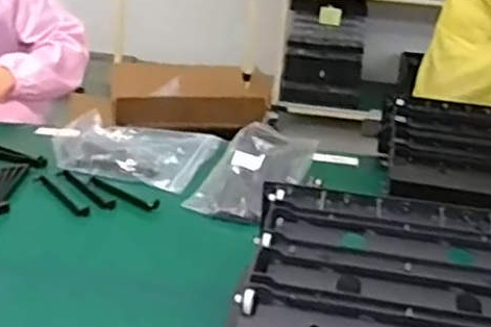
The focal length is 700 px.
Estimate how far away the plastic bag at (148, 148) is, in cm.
124.2
